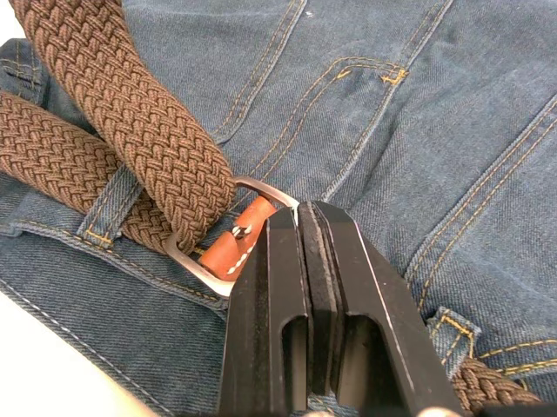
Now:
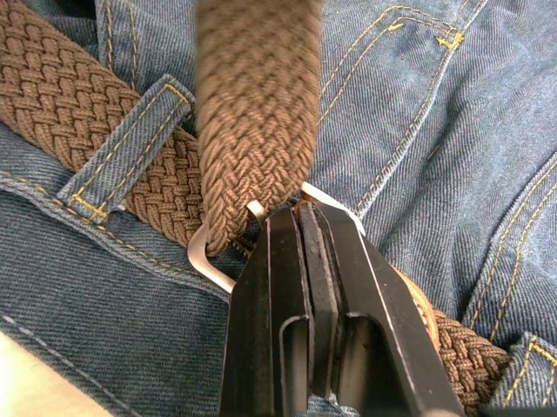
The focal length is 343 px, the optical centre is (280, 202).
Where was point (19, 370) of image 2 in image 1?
[61, 358]
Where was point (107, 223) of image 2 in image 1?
[113, 248]
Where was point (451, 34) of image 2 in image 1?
[394, 71]
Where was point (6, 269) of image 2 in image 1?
[52, 288]
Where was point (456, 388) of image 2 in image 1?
hidden
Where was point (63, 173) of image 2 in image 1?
[86, 219]
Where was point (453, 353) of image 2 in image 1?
hidden
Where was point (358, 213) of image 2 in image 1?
hidden
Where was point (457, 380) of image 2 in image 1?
hidden
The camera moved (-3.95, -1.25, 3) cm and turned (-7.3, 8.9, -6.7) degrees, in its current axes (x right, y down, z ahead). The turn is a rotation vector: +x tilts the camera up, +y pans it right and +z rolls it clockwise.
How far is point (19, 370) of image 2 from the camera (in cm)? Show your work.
Same point in image 1: (61, 358)
Lens distortion: too large to triangulate
Estimated depth ~ 9.1 cm
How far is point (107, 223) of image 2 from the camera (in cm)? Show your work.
Same point in image 1: (113, 248)
Lens distortion: small
Without the rotation = (113, 248) rotated by (7.3, -8.9, 6.7) degrees = (40, 181)
Shift in x = 40 - 107 = -67 px
Pixels from centre = 40 - 280 = -240 px
Depth = (focal length * move right - pixels from centre * move ahead) / shift = (343 * (-3.95) - (-240) * 3) / (-67) = (-1354.85 - (-720)) / (-67) = -634.85 / (-67) = 9.5 cm
